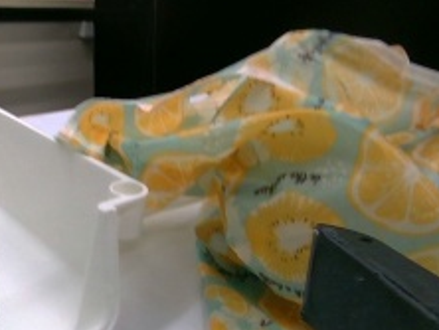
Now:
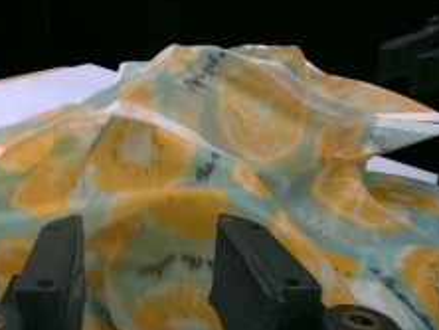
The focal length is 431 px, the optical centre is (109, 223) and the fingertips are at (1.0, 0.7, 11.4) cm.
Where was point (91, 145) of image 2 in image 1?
[221, 101]
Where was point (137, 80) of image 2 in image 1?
[260, 52]
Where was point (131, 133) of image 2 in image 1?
[254, 92]
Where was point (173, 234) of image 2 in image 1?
[283, 161]
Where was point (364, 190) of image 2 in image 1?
out of view
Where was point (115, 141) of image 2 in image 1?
[241, 99]
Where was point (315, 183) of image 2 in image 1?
[413, 144]
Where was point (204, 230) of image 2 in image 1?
[311, 154]
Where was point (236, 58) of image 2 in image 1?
[342, 38]
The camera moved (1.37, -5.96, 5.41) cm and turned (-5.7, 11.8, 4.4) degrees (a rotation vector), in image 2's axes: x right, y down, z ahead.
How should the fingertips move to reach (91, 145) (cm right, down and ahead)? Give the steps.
Match in image 1: (221, 101)
Lens distortion: small
Corrected for the turn = (221, 101) rotated by (5.7, -11.8, -4.4) degrees = (121, 53)
Parallax in y = 53 - 145 = -92 px
Pixels from centre = 53 - 223 = -170 px
Depth = (focal length * move down - pixels from centre * move ahead) / parallax = (431 * (-5.96) - (-170) * 5.41) / (-92) = (-2568.76 - (-919.7)) / (-92) = -1649.06 / (-92) = 17.9 cm
Right of the camera = (x - centre x) * depth / focal length = (91 - 109) * 17.9 / 431 = -0.7 cm
Down from the camera = (y - centre y) * depth / focal length = (145 - 223) * 17.9 / 431 = -3.2 cm
From the fingertips = (right, down, depth) - fingertips = (-0.7, -3.2, 17.9) - (1.0, 0.7, 11.4) = (-1.7, -3.9, 6.5) cm
Between the fingers? no
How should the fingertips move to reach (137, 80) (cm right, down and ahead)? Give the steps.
Match in image 1: (260, 52)
Lens distortion: small
Corrected for the turn = (260, 52) rotated by (5.7, -11.8, -4.4) degrees = (155, 2)
Parallax in y = 2 - 80 = -78 px
Pixels from centre = 2 - 223 = -221 px
Depth = (focal length * move down - pixels from centre * move ahead) / parallax = (431 * (-5.96) - (-221) * 5.41) / (-78) = (-2568.76 - (-1195.61)) / (-78) = -1373.15 / (-78) = 17.6 cm
Right of the camera = (x - centre x) * depth / focal length = (137 - 109) * 17.6 / 431 = 1.1 cm
Down from the camera = (y - centre y) * depth / focal length = (80 - 223) * 17.6 / 431 = -5.8 cm
From the fingertips = (right, down, depth) - fingertips = (1.1, -5.8, 17.6) - (1.0, 0.7, 11.4) = (0.1, -6.5, 6.2) cm
Between the fingers? no
